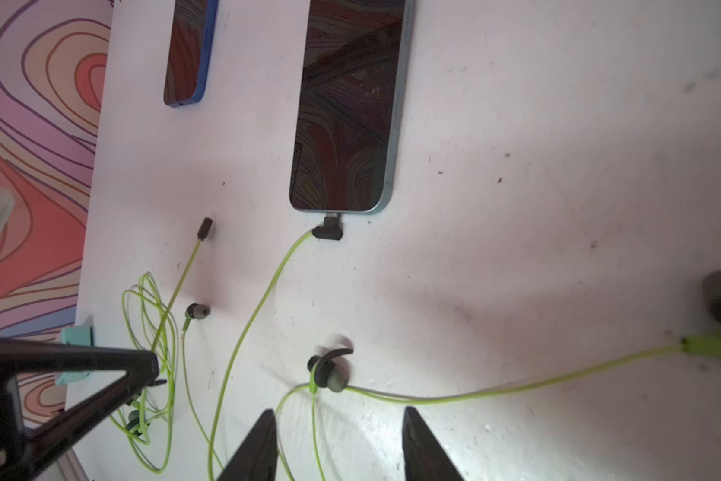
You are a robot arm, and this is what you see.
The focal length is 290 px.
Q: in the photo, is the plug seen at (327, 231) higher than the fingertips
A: yes
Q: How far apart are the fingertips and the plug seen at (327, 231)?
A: approximately 10.5 cm
